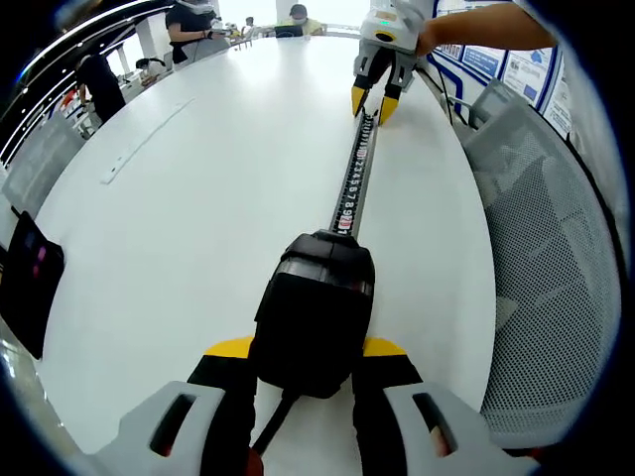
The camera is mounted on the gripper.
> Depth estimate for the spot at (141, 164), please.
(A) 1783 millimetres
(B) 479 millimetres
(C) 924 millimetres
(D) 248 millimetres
D
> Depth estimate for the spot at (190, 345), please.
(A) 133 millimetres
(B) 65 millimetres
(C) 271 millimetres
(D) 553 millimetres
A
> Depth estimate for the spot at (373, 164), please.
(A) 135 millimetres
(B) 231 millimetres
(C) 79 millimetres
B
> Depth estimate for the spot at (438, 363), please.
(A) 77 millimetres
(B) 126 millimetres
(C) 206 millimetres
B
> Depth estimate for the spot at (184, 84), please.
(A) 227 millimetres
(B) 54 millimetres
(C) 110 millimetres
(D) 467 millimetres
D
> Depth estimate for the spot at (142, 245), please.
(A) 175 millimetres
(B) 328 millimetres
A
